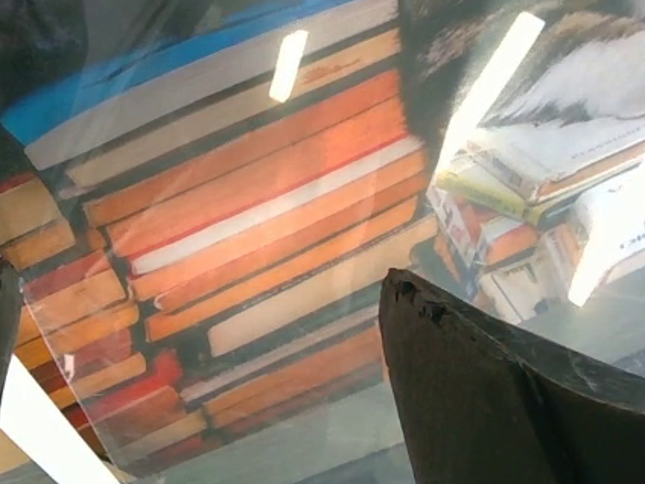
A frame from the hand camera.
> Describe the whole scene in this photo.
The photo shows what looks like a glossy picture of many piled-up books, with orange, cream, white and blue among their colours. Bright white reflections streak across the shiny surface. A dark gripper part reaches in from the lower right.
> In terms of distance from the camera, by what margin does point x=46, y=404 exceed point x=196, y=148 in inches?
about 1.7 inches
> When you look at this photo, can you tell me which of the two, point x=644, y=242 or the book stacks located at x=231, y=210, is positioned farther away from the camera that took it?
point x=644, y=242
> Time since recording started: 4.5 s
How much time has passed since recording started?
4.5 seconds
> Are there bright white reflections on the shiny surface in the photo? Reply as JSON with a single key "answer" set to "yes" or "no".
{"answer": "yes"}
